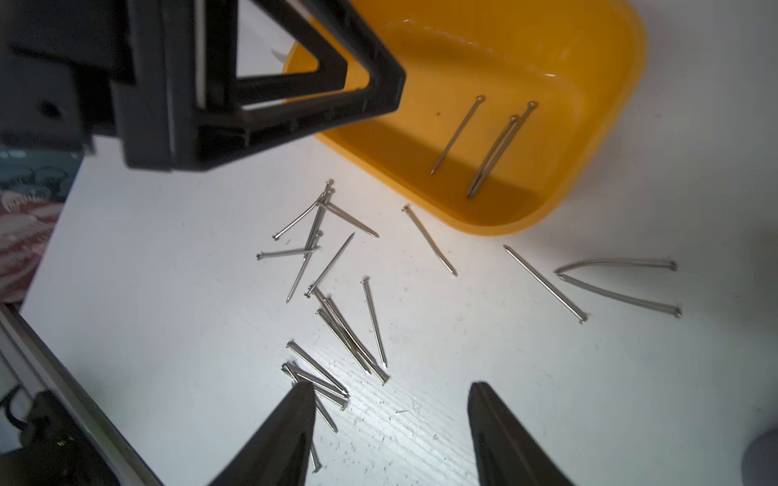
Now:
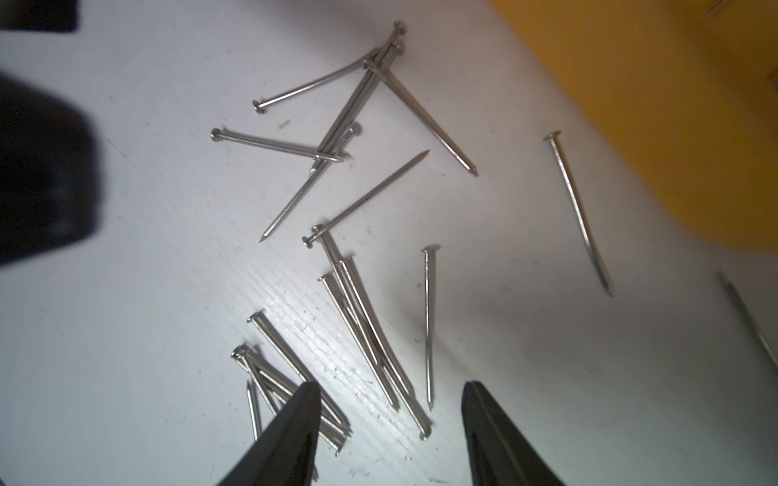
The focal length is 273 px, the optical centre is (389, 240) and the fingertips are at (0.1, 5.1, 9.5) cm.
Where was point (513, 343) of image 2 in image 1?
[417, 317]
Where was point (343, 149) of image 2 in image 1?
[316, 245]
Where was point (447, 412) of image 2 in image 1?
[395, 368]
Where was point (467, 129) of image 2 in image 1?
[368, 217]
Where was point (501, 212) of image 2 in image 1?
[394, 250]
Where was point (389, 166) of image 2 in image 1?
[338, 246]
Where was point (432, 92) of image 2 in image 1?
[349, 205]
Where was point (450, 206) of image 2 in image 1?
[370, 255]
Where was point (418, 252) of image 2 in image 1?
[360, 284]
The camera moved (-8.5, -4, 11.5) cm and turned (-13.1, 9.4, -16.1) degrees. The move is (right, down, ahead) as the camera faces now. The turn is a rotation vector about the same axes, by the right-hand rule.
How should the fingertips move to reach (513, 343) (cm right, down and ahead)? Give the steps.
In image 1: (417, 317)
Lens distortion: small
With the camera's turn undone = (417, 317) rotated by (13.1, -9.4, 16.1) degrees = (359, 252)
Shift in x = 359 - 513 = -154 px
Pixels from centre = 359 - 389 = -30 px
Depth = (focal length * move right - pixels from centre * move ahead) / shift = (273 * (-8.5) - (-30) * 11.5) / (-154) = (-2320.5 - (-345)) / (-154) = -1975.5 / (-154) = 12.8 cm
Right of the camera: about 5.9 cm
Down from the camera: about 4.6 cm
Offset = (right, down, depth) - fingertips = (5.9, 4.6, 12.8) - (0.1, 5.1, 9.5) = (5.8, -0.5, 3.3) cm
Would the fingertips close on that exact spot? no
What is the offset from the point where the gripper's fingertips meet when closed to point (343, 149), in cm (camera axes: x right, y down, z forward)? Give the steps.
In image 1: (316, 245)
Lens distortion: small
With the camera's turn undone = (316, 245) rotated by (13.1, -9.4, 16.1) degrees = (273, 151)
Shift in x = 273 - 343 = -70 px
Pixels from centre = 273 - 389 = -116 px
Depth = (focal length * move right - pixels from centre * move ahead) / shift = (273 * (-8.5) - (-116) * 11.5) / (-70) = (-2320.5 - (-1334)) / (-70) = -986.5 / (-70) = 14.1 cm
Right of the camera: about -2.4 cm
Down from the camera: about -4.4 cm
Offset = (right, down, depth) - fingertips = (-2.4, -4.4, 14.1) - (0.1, 5.1, 9.5) = (-2.5, -9.5, 4.6) cm
Would the fingertips close on that exact spot? no
